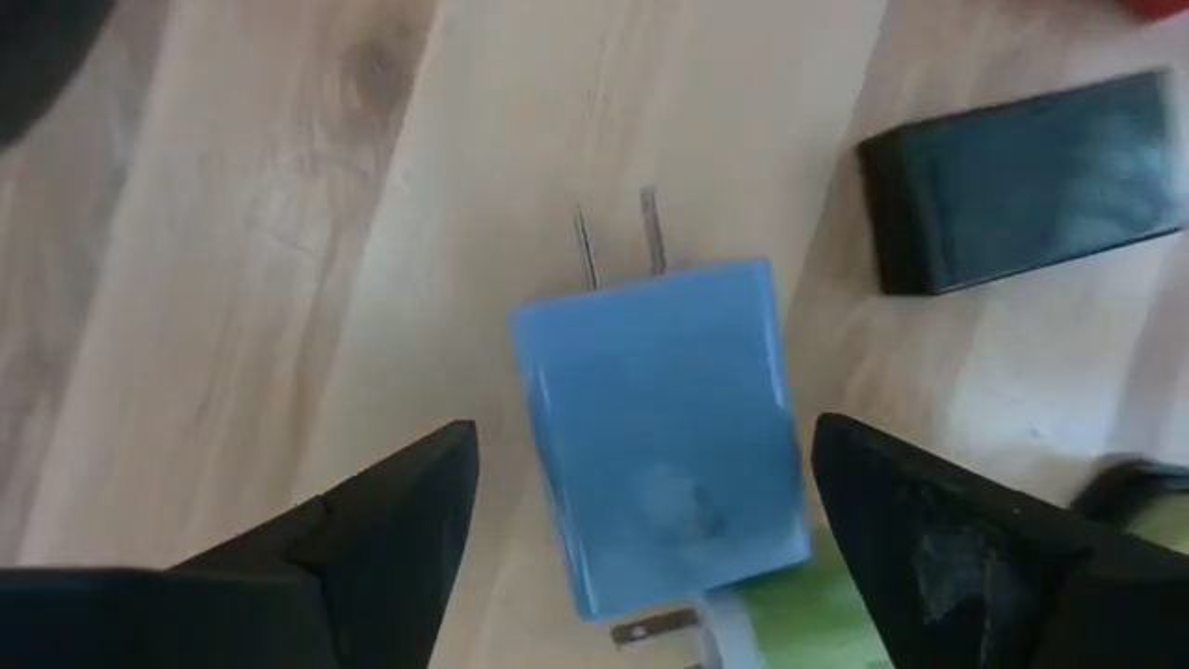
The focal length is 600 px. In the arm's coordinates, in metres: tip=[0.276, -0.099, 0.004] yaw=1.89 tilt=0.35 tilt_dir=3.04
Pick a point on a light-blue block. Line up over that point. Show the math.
Light-blue block: at (660, 437)
Where the gripper would land: (654, 445)
Gap right in the picture ≈ -0.002 m
Gap up in the picture ≈ 0.004 m
Picture right, in the arm's axes = (cos(yaw), sin(yaw)) = (cos(1.89), sin(1.89)) = (-0.314, 0.949)
Picture up, in the arm's axes = (-sin(yaw), cos(yaw)) = (-0.949, -0.314)
Move = gap right × picture right + gap up × picture up = -0.002 × (-0.314, 0.949) + 0.004 × (-0.949, -0.314) = (-0.003, -0.003) m
Target = tip + move = (0.276, -0.099) + (-0.003, -0.003) = (0.273, -0.102) m
Distance to move = √((-0.003)² + (-0.003)²) = 0.004 m
Lined up already (within 0.02 m)? 0.004 < 0.02, so yes
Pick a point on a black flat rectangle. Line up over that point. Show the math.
Black flat rectangle: at (1020, 177)
Where the gripper would land: (654, 445)
Gap right in the picture ≈ 0.073 m
Gap up in the picture ≈ 0.051 m
Picture right, in the arm's axes = (cos(yaw), sin(yaw)) = (cos(1.89), sin(1.89)) = (-0.314, 0.949)
Picture up, in the arm's axes = (-sin(yaw), cos(yaw)) = (-0.949, -0.314)
Move = gap right × picture right + gap up × picture up = 0.073 × (-0.314, 0.949) + 0.051 × (-0.949, -0.314) = (-0.071, 0.053) m
Target = tip + move = (0.276, -0.099) + (-0.071, 0.053) = (0.205, -0.046) m
Distance to move = √((-0.071)² + 0.053²) = 0.089 m
Lined up already (within 0.02 m)? 0.089 ≥ 0.02, so no
